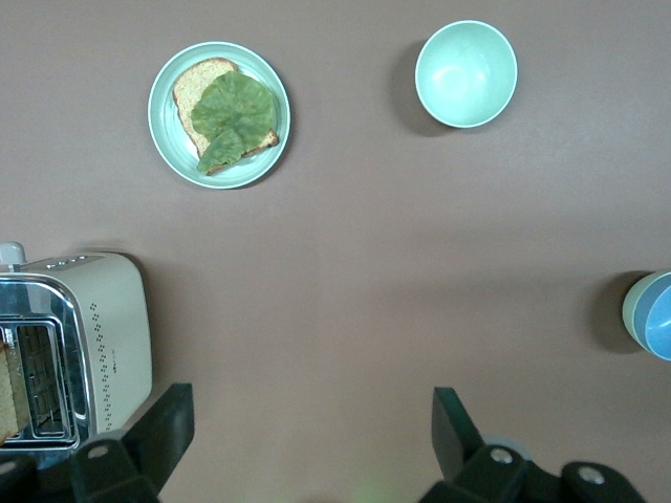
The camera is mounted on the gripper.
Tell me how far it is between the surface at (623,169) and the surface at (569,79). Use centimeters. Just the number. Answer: 15.9
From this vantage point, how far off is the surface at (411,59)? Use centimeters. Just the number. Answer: 58.0
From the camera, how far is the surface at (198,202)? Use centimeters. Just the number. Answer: 61.1
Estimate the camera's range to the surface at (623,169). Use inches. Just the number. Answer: 24.0
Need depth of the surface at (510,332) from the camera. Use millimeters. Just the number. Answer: 649
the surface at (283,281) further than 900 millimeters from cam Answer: nope
